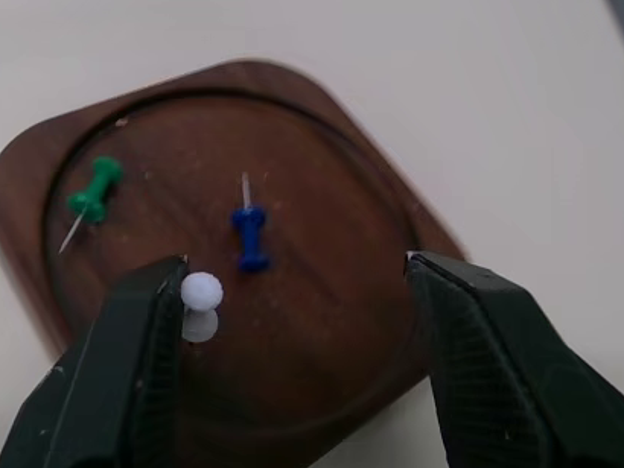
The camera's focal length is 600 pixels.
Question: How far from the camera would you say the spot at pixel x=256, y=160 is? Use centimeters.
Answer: 15.2

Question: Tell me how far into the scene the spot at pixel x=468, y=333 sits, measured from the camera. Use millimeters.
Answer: 80

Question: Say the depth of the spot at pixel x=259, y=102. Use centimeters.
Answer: 16.1

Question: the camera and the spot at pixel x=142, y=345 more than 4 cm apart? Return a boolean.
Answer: True

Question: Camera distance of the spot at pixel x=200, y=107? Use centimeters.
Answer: 15.5

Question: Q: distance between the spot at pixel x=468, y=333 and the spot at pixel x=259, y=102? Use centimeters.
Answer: 10.1

